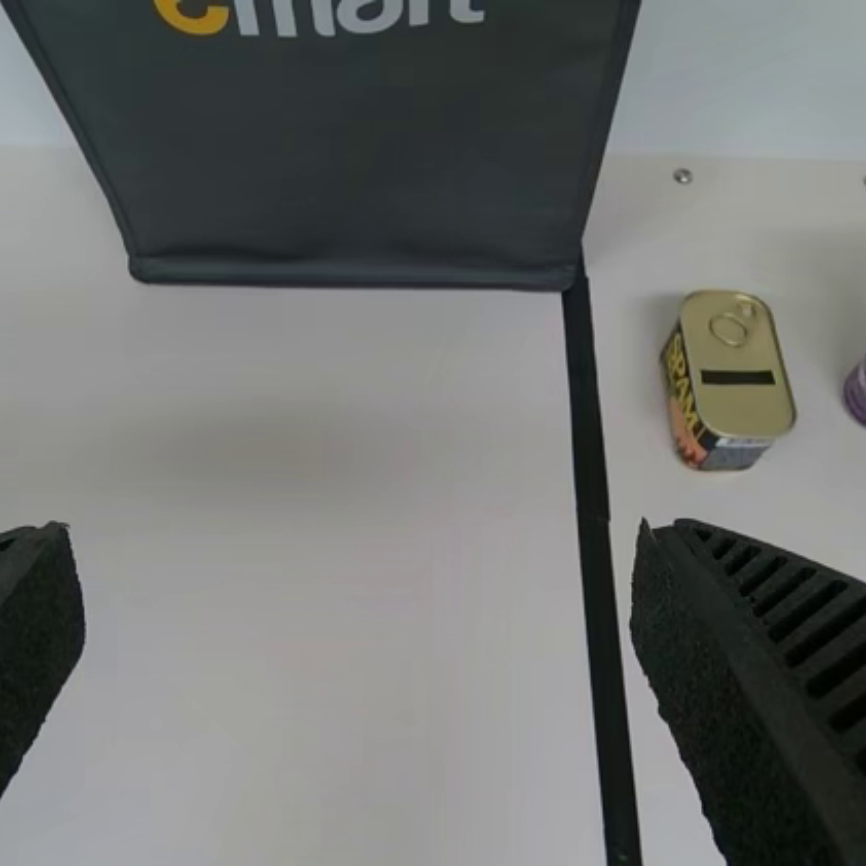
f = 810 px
**How wide is the Spam can where the fingers would close on it? Report lengths in centimetres. Roughly is fine. Leave out the unit.**
7

**Please tell me how long the Spam can is. Report lengths in centimetres. Roughly is fine. Leave out the unit.**
11

**What is the depth value of the bag? Report lengths in centimetres. Roughly is fine. Leave out the unit.**
45

**Work out how far the Spam can is from the camera's viewpoint. Report lengths in centimetres. Roughly is fine. Leave out the unit.**
46

